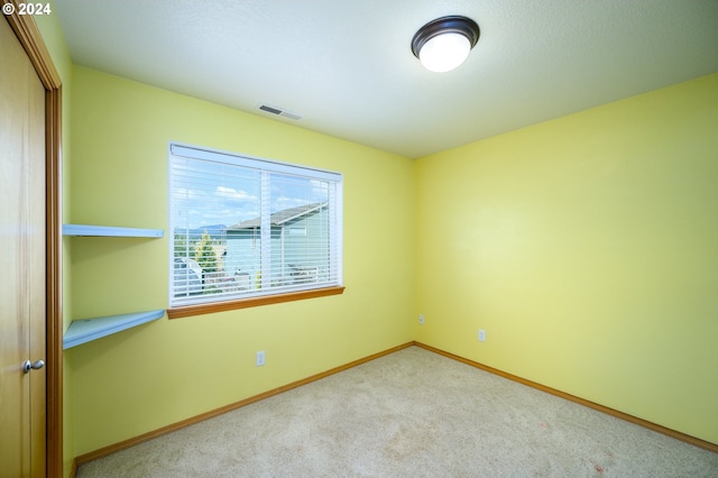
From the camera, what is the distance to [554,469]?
1683mm

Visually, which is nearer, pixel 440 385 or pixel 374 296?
pixel 440 385

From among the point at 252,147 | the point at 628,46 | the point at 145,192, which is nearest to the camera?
the point at 628,46

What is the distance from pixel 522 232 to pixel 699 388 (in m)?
1.55

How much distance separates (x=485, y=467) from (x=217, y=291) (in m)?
2.25

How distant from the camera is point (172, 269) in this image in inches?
81.7

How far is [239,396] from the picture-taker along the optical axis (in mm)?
2320

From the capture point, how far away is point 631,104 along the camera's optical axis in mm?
2158

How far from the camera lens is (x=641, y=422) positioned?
82.0 inches

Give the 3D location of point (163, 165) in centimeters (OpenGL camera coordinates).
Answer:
(-141, 53, -202)

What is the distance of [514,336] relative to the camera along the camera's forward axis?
2805 millimetres

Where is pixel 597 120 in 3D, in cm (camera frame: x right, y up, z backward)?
(197, 98, -231)

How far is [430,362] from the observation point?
3182 mm

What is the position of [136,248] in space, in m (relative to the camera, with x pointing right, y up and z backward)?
(-1.53, -0.07, -1.92)

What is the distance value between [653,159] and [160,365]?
3891 millimetres

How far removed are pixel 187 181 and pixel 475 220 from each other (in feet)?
9.26

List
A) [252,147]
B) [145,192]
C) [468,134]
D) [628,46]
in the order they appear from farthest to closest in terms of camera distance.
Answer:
[468,134], [252,147], [145,192], [628,46]

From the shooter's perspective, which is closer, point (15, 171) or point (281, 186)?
point (15, 171)

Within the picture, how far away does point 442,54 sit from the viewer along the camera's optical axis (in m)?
1.51

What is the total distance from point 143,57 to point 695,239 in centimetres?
379

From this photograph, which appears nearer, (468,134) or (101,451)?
(101,451)

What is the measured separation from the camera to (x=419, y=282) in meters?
3.74

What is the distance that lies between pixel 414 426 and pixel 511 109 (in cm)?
265
